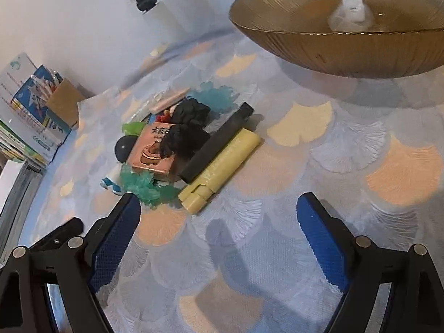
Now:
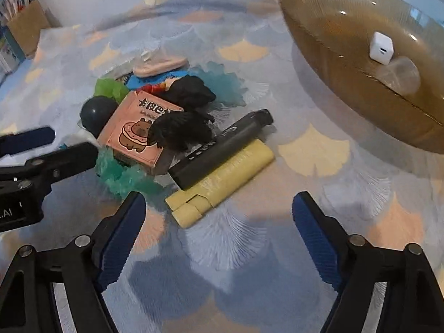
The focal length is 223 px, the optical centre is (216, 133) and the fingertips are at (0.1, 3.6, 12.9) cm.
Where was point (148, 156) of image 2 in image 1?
[163, 166]
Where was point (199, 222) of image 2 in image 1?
[205, 208]
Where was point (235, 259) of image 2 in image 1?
[236, 233]
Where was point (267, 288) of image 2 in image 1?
[267, 255]
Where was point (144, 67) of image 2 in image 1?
[157, 105]
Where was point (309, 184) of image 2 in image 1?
[297, 153]
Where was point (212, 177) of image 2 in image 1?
[209, 168]
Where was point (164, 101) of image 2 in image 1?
[171, 124]
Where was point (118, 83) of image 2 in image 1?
[141, 123]
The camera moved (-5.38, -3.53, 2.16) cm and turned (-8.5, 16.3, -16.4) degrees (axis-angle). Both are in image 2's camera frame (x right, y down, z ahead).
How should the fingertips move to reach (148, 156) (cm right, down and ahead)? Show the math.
In image 1: (163, 166)
Lens distortion: small
Without the rotation = (163, 166) rotated by (8.5, -16.3, 16.4) degrees = (87, 107)
Shift in x = 87 - 148 = -61 px
Pixels from centre = 87 - 216 = -129 px
Depth = (focal length * move right - pixels from centre * move ahead) / shift = (223 * (-5.38) - (-129) * 2.16) / (-61) = (-1199.74 - (-278.64)) / (-61) = -921.1 / (-61) = 15.1 cm
Right of the camera = (x - centre x) * depth / focal length = (148 - 216) * 15.1 / 223 = -4.6 cm
Down from the camera = (y - centre y) * depth / focal length = (156 - 133) * 15.1 / 223 = 1.6 cm
Offset = (right, down, depth) - fingertips = (-4.6, 1.6, 15.1) - (0.1, 3.6, 12.9) = (-4.7, -2.0, 2.2) cm
If I closed now, would that point be between the fingertips? no
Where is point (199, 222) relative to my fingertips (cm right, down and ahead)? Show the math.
In image 1: (205, 208)
Lens distortion: small
Without the rotation = (205, 208) rotated by (8.5, -16.3, 16.4) degrees = (124, 161)
Shift in x = 124 - 199 = -75 px
Pixels from centre = 124 - 216 = -92 px
Depth = (focal length * move right - pixels from centre * move ahead) / shift = (223 * (-5.38) - (-92) * 2.16) / (-75) = (-1199.74 - (-198.72)) / (-75) = -1001.02 / (-75) = 13.3 cm
Right of the camera ≈ -1.1 cm
Down from the camera ≈ 5.6 cm
Offset = (right, down, depth) - fingertips = (-1.1, 5.6, 13.3) - (0.1, 3.6, 12.9) = (-1.2, 2.0, 0.4) cm
If I closed now, would that point be between the fingertips? no
